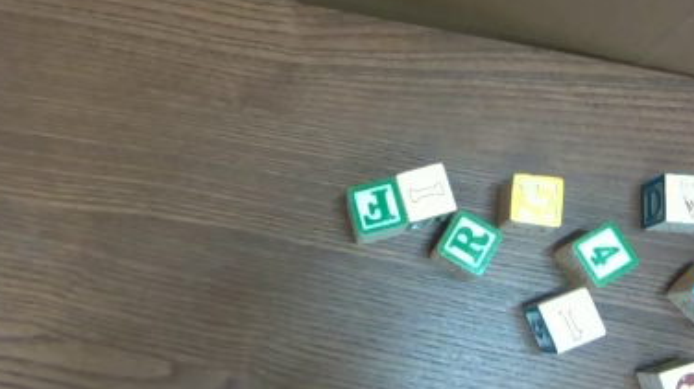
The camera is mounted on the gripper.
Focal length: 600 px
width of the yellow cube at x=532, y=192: 3.5 centimeters
